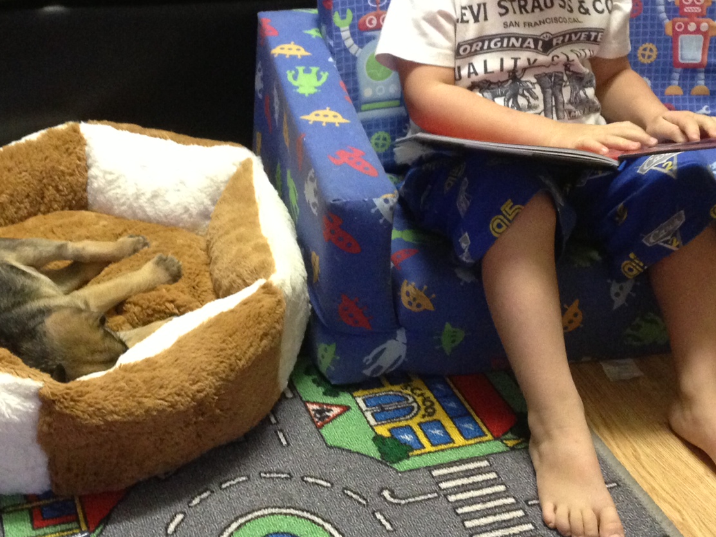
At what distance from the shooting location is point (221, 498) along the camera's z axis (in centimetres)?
122

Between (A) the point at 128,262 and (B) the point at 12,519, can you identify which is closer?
(B) the point at 12,519

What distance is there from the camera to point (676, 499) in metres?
1.29

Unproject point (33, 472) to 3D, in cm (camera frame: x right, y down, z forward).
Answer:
(-35, 22, 117)

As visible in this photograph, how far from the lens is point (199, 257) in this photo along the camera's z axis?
1.49m

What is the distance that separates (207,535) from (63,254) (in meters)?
0.43

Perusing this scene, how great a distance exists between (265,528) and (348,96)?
0.60 meters

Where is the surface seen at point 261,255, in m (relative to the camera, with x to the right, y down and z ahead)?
(-0.12, -0.02, 1.31)

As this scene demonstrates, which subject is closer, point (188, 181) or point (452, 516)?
point (452, 516)

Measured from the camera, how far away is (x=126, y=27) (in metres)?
1.58

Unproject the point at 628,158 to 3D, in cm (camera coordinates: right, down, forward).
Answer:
(32, -13, 129)

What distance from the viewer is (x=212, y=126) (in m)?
1.73

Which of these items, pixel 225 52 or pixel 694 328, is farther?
pixel 225 52

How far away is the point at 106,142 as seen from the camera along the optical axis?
5.06 ft

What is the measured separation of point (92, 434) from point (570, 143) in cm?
61

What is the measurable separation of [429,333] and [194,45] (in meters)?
0.61

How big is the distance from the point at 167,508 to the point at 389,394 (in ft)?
1.08

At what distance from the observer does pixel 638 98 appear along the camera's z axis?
1.40 meters

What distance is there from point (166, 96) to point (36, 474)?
708 mm

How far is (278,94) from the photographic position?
147 cm

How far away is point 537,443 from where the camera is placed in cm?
129
